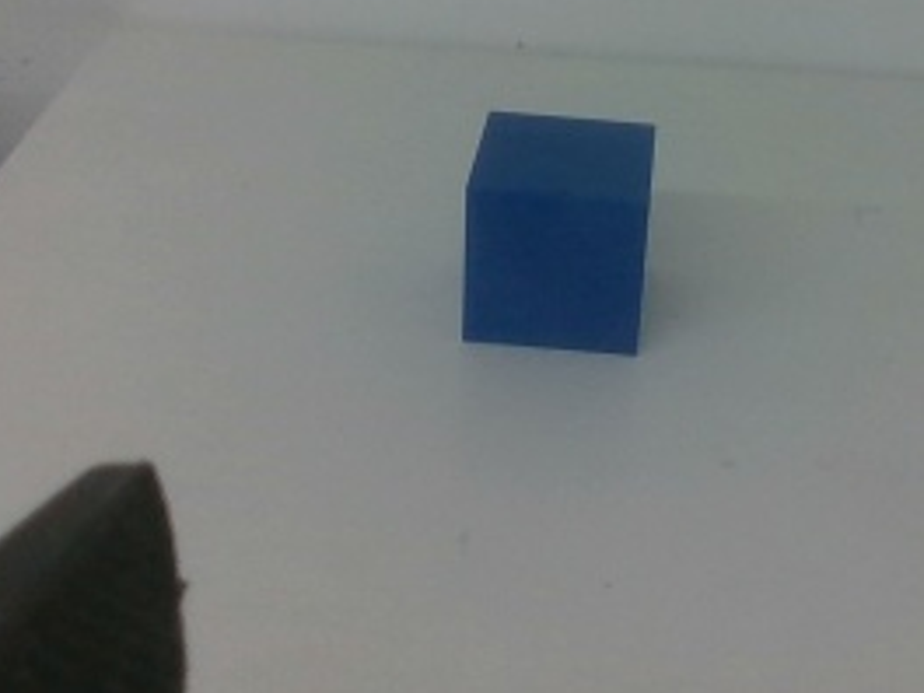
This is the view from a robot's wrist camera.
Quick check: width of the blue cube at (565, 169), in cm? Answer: 5.0 cm.
